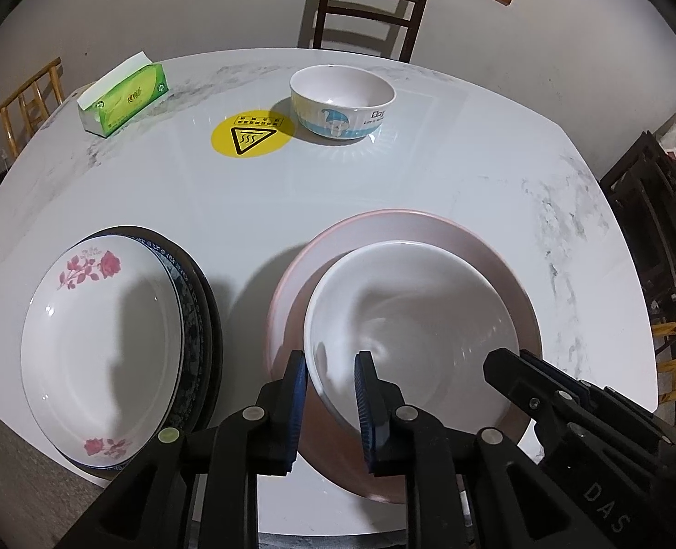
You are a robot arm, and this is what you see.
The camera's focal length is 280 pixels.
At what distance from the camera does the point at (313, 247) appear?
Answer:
around 13.7 cm
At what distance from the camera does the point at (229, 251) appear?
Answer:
around 22.1 cm
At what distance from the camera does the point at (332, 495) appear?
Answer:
around 15.2 cm
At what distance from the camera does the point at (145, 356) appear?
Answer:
around 16.4 cm
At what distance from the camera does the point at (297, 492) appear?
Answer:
around 14.9 cm
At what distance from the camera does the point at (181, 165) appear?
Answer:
around 25.8 cm
